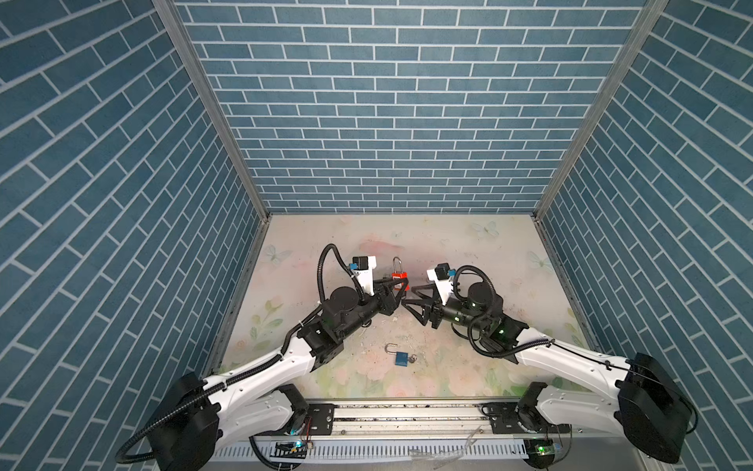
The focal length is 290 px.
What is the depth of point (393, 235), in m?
1.167
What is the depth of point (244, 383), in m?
0.460
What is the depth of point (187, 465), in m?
0.414
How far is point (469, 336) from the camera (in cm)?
63.9
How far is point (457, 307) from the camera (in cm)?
67.2
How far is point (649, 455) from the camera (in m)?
0.439
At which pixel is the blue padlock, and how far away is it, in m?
(401, 358), 0.842 m
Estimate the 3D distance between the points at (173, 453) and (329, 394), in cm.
43.5
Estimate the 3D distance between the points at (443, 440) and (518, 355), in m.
0.338
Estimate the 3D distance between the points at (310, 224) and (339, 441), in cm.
78.2
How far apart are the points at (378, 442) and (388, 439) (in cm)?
2.7
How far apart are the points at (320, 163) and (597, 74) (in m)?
0.925
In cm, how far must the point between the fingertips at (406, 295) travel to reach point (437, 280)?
11.2
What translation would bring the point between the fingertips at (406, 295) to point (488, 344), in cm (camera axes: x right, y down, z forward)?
16.5, 7.9, -13.4
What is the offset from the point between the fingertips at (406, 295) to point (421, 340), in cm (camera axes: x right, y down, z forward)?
5.3, 17.0, 15.1
